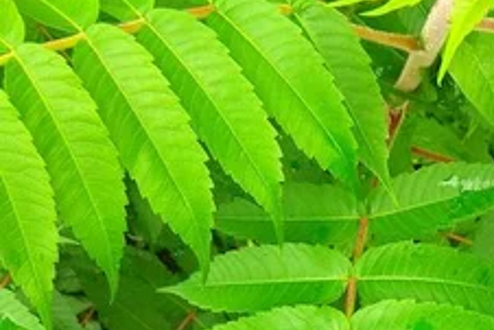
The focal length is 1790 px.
Query: Roughly how much farther back than the green leaflet near column 149, row 132 is the spot at column 468, row 320 in inches? Use a full sentence.
Result: Measured from the camera, the spot at column 468, row 320 sits behind the green leaflet near column 149, row 132 by 3.9 in.
Query: Roughly how much farther back than the spot at column 31, row 57 is the spot at column 492, row 320 in inches? Use a full sentence.
Result: Measured from the camera, the spot at column 492, row 320 sits behind the spot at column 31, row 57 by 4.4 in.
Query: Work out how far the green leaflet near column 149, row 132 is from the spot at column 165, row 25. Use inches. Use a full sentence.
Result: The segment joining the green leaflet near column 149, row 132 and the spot at column 165, row 25 has a length of 1.6 in.
Query: Quick one: depth of the spot at column 165, row 25 in inches? Use a full sentence.
Result: Seen from the camera, the spot at column 165, row 25 lies at a depth of 25.4 in.
